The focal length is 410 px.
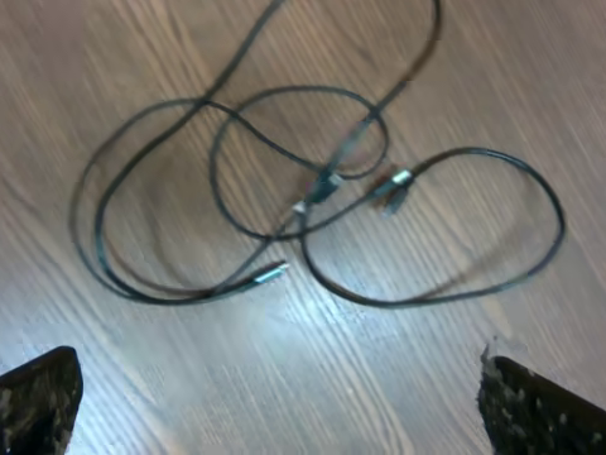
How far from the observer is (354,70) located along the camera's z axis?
332mm

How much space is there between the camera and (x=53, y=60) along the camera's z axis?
0.302 meters

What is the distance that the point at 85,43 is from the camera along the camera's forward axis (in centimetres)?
30.4

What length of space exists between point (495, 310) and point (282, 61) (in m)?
0.273

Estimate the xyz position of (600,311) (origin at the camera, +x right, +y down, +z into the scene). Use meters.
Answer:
(0.261, 0.074, 0.368)

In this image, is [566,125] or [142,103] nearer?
[142,103]

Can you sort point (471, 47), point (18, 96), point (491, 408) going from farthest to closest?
point (471, 47)
point (18, 96)
point (491, 408)

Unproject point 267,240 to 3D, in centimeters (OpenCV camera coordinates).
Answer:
(-2.9, 1.1, 32.7)

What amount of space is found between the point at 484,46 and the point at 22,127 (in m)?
0.375

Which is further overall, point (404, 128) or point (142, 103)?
point (404, 128)

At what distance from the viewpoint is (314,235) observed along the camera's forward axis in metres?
0.332

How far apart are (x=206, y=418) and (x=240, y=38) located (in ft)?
0.995

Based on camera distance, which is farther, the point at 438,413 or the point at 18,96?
the point at 438,413

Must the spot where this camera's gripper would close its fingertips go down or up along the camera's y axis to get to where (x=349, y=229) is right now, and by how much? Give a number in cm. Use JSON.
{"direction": "up", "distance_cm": 3.2}

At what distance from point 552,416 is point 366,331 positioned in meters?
0.272

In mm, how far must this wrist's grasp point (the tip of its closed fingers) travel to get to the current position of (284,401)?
261

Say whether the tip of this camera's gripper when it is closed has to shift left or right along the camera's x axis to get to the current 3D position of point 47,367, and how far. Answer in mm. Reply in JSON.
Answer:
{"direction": "left", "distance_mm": 47}

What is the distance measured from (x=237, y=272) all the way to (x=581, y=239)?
0.975 ft

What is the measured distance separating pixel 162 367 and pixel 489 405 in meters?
0.281

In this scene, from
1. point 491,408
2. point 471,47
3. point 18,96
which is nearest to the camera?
point 491,408

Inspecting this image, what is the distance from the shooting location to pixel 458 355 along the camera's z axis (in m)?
0.352

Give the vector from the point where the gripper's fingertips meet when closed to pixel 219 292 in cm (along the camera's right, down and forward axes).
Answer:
(-6.2, 1.8, 22.8)

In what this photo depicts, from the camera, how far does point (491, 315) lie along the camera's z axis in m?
0.354

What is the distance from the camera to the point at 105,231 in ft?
1.018

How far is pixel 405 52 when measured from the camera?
338mm

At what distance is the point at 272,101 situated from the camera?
1.064 ft

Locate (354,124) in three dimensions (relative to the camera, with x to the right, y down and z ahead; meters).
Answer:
(0.041, -0.083, 0.334)
